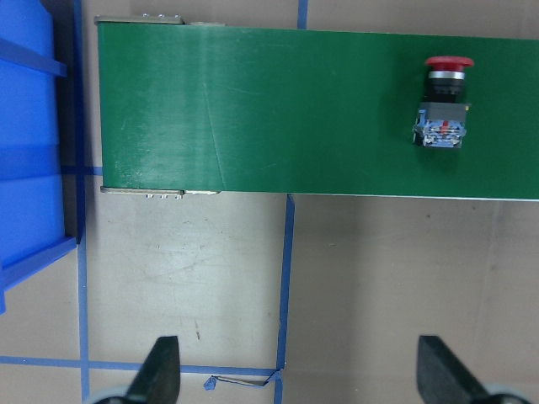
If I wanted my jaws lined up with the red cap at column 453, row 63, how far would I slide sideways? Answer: 5.7 inches right
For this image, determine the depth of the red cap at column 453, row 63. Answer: 13.5 inches
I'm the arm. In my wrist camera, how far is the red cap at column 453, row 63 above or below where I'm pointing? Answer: 6.3 inches up
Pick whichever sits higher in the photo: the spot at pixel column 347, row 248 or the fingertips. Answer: the spot at pixel column 347, row 248
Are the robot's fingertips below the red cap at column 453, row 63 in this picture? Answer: yes
